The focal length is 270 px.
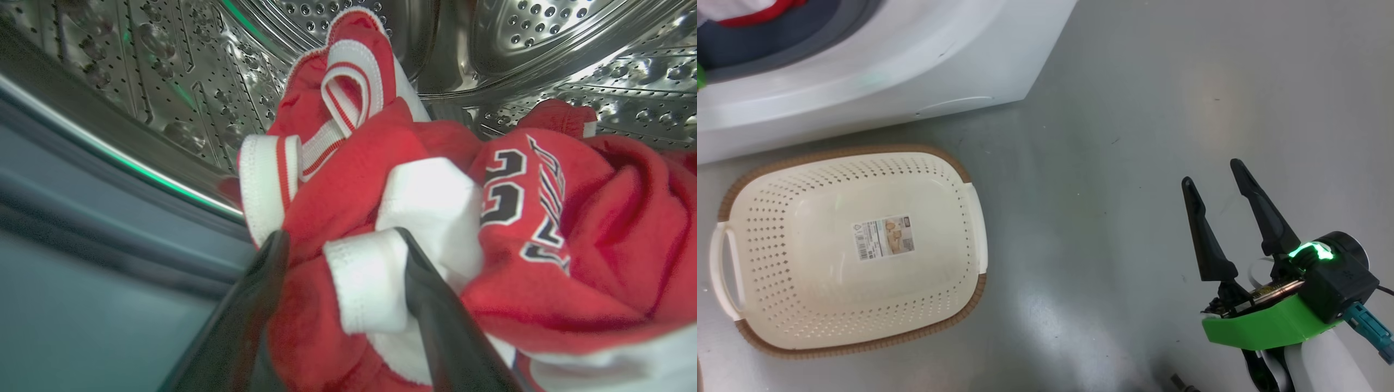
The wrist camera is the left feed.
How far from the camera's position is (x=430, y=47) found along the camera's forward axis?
0.284 m

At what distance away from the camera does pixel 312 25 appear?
265 mm

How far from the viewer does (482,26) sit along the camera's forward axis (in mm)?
255

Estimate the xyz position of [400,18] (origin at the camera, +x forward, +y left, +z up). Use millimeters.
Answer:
(268, -53, 198)

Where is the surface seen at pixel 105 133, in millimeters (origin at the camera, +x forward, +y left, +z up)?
(84, 80, 25)

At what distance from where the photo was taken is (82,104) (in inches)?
3.22

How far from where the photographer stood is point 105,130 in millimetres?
85

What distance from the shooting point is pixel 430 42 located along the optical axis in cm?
28.1

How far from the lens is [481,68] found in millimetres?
278

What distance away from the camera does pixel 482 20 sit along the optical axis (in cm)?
25.1

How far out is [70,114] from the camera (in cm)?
7.7

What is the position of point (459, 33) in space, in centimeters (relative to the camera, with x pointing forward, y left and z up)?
(26.7, -11.4, 18.2)
